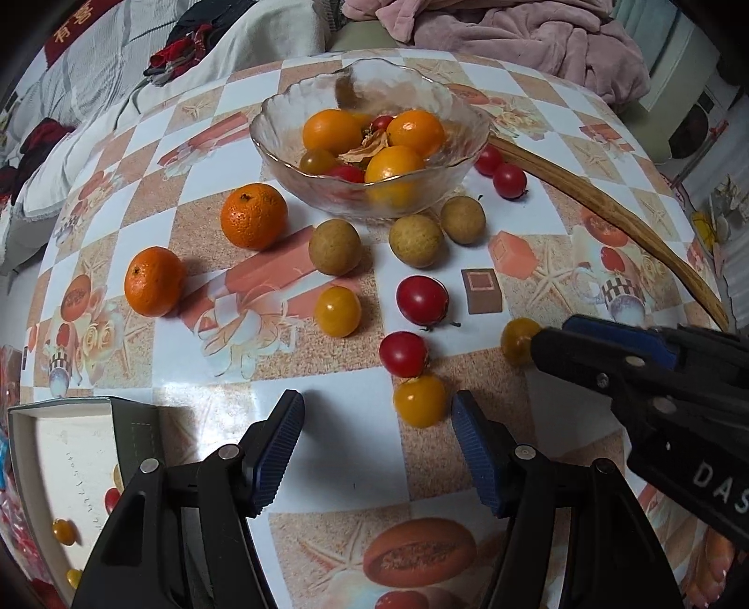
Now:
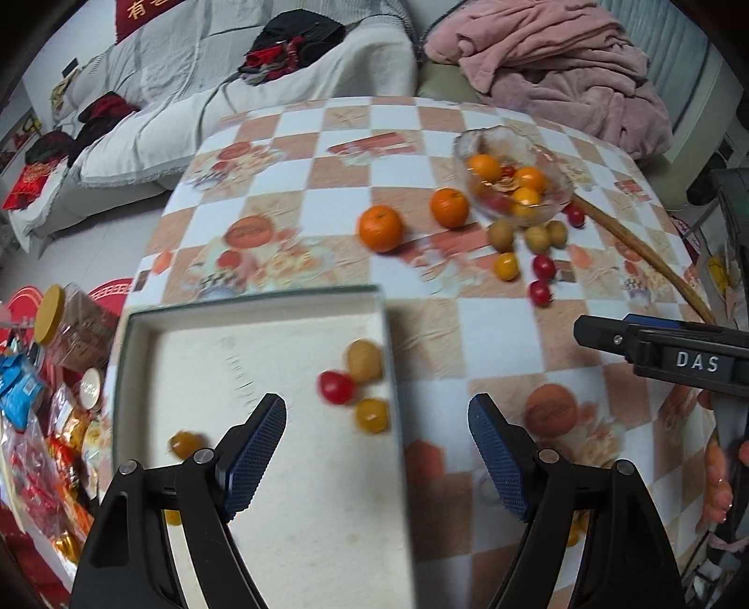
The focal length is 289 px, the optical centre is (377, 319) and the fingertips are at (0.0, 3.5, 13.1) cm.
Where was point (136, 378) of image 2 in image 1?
[31, 461]
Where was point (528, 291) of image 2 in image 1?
[380, 353]
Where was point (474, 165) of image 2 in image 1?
[312, 128]
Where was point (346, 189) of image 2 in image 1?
[154, 216]
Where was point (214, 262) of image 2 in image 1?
[55, 339]
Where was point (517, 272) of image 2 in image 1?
[361, 317]
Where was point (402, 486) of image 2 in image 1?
out of view
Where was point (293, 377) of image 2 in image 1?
[102, 480]
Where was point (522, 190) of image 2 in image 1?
[386, 152]
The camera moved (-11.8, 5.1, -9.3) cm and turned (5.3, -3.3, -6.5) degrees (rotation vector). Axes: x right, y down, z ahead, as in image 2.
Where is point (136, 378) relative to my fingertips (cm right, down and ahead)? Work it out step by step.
In image 1: (31, 461)
Lens distortion: too large to triangulate
Depth by eye ≈ 17.5 cm
Right of the camera ≈ -20.0 cm
Down from the camera ≈ 4.9 cm
From the fingertips = (right, down, depth) - fingertips = (-20.0, 4.9, 17.5) - (0.0, 3.5, 13.1) = (-20.0, 1.4, 4.4) cm
Between the fingers? no
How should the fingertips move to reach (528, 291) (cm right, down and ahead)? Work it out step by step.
In image 1: (380, 353)
Lens distortion: too large to triangulate
Depth by eye ≈ 22.2 cm
Right of the camera ≈ 12.8 cm
Down from the camera ≈ -2.4 cm
From the fingertips = (right, down, depth) - fingertips = (12.8, -2.4, 22.2) - (0.0, 3.5, 13.1) = (12.8, -5.9, 9.1) cm
Between the fingers? no
